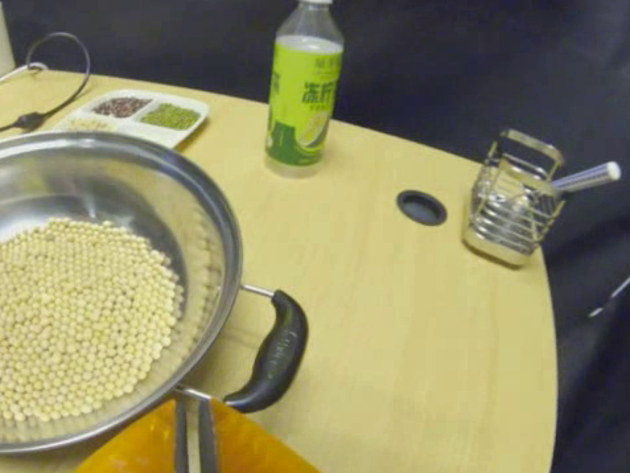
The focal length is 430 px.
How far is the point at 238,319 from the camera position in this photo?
0.945 feet

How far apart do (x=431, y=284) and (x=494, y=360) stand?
0.091 meters

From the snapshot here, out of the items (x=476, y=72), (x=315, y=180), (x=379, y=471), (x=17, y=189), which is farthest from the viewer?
(x=476, y=72)

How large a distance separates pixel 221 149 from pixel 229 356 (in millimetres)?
279

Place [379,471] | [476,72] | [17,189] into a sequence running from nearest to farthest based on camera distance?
[379,471] < [17,189] < [476,72]

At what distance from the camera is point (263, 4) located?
1.784 ft

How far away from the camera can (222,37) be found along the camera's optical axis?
58.5 cm

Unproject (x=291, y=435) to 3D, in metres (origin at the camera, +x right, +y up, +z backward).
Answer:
(-0.007, -0.134, -0.229)

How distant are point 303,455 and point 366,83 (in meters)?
0.572

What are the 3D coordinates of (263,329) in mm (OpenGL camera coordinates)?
(-34, -73, -285)

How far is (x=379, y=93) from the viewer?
0.619 metres

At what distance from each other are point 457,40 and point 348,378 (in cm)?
54.2

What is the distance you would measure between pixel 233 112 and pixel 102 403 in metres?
0.444

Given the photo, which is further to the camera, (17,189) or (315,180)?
(315,180)

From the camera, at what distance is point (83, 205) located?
0.285 metres

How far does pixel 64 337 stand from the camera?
0.705 feet

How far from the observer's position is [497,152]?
379mm

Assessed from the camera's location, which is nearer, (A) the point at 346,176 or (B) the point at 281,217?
(B) the point at 281,217

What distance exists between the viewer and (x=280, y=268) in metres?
0.332

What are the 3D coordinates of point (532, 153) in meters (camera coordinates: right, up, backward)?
(0.243, 0.097, -0.408)

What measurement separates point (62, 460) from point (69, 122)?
1.399 ft

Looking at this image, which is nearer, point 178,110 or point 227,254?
point 227,254

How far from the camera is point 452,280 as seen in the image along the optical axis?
35.9 cm
